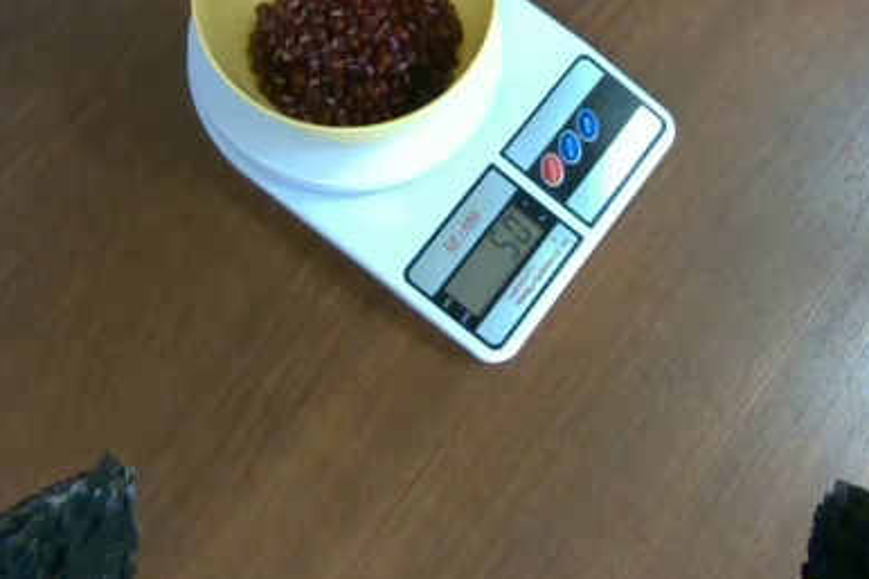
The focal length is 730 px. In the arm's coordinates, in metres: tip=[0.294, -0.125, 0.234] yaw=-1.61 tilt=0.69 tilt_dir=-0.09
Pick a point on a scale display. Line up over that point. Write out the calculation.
Scale display: pixel (505, 253)
Where the gripper would land: (458, 460)
Error right in the image ≈ 0.019 m
Error up in the image ≈ 0.093 m
Image right, in the arm's axes = (cos(yaw), sin(yaw)) = (cos(-1.61), sin(-1.61)) = (-0.039, -0.999)
Image up, in the arm's axes = (-sin(yaw), cos(yaw)) = (0.999, -0.039)
Move = error right × image right + error up × image up = 0.019 × (-0.039, -0.999) + 0.093 × (0.999, -0.039) = (0.092, -0.023) m
Goal = tip + move = (0.294, -0.125) + (0.092, -0.023) = (0.386, -0.148) m
Length of the move = √(0.092² + (-0.023)²) = 0.095 m
Lined up to begin with (within 0.02 m)? 0.095 ≥ 0.02, so no
